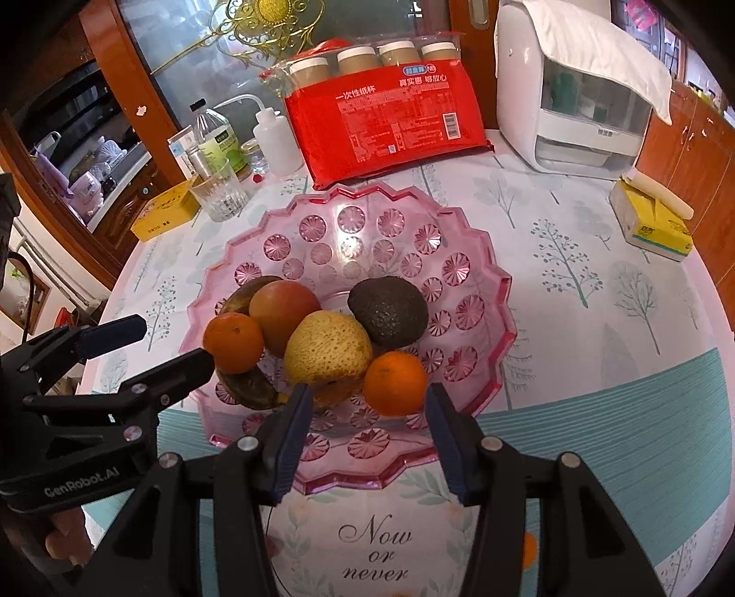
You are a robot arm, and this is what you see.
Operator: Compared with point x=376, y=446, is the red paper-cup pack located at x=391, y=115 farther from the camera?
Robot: Yes.
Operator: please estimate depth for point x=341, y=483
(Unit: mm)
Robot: 141 mm.
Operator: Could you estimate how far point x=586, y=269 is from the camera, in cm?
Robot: 24.9 cm.
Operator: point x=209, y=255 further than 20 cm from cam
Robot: Yes.
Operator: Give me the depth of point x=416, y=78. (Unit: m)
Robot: 0.279 m.
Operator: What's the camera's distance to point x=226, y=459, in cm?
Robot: 6.6 cm.
